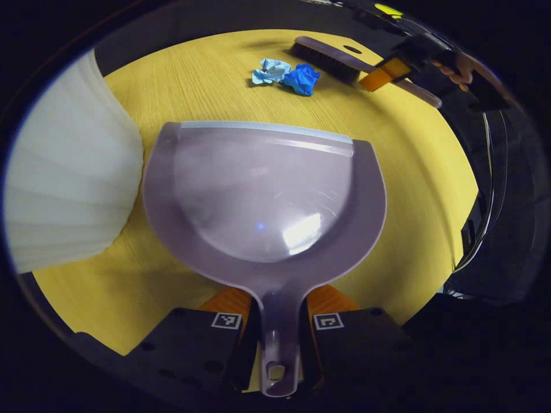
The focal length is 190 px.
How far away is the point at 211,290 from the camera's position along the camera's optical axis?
149 millimetres

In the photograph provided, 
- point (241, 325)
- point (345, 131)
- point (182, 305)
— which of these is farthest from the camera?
point (345, 131)

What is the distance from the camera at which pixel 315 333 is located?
0.061 metres

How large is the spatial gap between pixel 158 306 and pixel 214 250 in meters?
0.107

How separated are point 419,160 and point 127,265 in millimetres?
427

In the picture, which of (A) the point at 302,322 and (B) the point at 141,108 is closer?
(A) the point at 302,322

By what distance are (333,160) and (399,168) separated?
0.391 feet

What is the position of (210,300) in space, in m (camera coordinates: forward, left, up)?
(0.097, 0.041, -0.067)

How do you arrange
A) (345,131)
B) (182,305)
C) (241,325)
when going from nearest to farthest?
(241,325) → (182,305) → (345,131)

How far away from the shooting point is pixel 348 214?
160 mm

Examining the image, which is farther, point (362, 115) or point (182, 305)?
point (362, 115)

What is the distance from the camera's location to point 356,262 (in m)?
0.121

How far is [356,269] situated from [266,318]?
124 mm

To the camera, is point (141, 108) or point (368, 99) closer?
point (141, 108)

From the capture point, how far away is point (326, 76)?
210 mm

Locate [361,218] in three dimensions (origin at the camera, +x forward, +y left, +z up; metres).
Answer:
(0.149, -0.076, -0.012)

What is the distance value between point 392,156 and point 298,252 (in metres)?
0.196

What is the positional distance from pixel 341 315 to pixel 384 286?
6.36 inches

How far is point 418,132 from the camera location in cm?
23.4

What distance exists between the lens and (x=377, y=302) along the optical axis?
0.179 m

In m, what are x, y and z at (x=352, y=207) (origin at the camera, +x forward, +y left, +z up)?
(0.162, -0.072, -0.001)

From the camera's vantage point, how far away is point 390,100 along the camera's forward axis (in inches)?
9.09

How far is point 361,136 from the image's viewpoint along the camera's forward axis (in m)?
0.202
